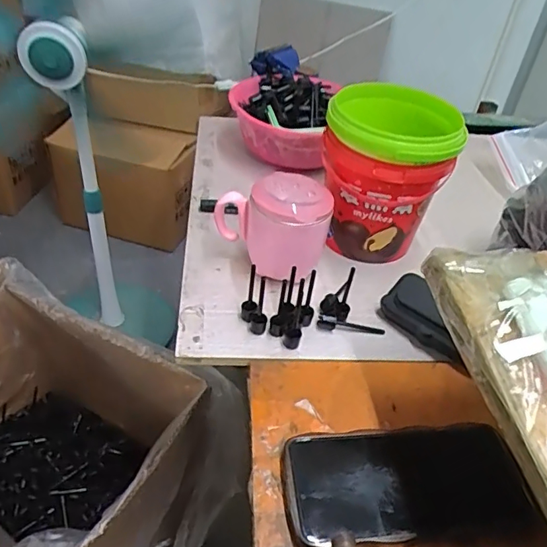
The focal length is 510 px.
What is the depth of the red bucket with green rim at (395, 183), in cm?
54.9
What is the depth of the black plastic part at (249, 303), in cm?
46.3
